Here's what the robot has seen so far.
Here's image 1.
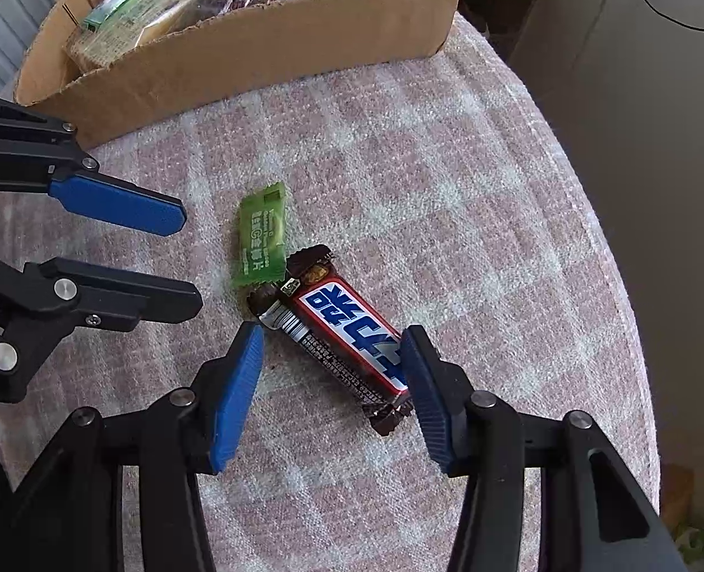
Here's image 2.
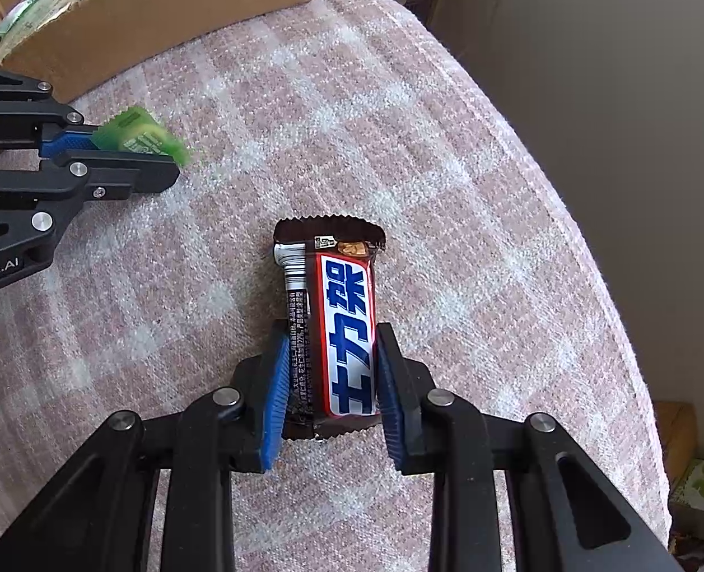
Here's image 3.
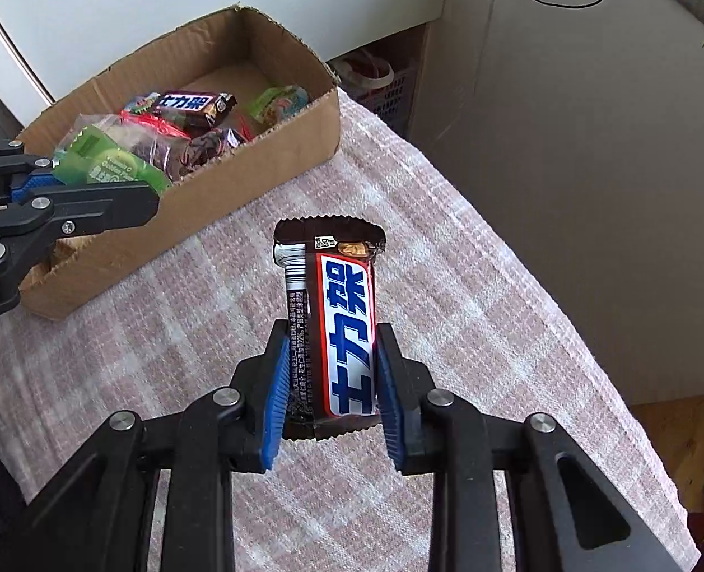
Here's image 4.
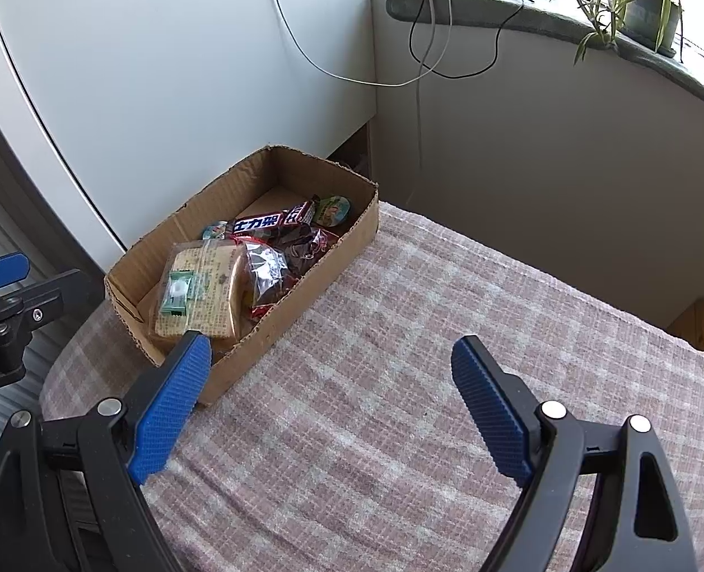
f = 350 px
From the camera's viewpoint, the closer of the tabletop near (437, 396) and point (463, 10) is the tabletop near (437, 396).
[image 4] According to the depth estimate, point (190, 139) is 14.7 inches from the camera.
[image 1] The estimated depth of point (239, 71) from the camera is 5.6 inches.
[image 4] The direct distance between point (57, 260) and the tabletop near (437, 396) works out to 20.9 inches.
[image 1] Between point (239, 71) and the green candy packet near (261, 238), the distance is 3.5 inches.
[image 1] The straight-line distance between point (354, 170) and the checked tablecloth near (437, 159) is 1.7 inches.
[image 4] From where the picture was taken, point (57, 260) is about 14.8 inches away.
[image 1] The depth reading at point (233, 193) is 6.2 inches.
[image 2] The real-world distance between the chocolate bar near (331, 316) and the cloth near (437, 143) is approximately 3.7 inches.
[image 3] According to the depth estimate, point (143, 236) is 6.8 inches from the camera.
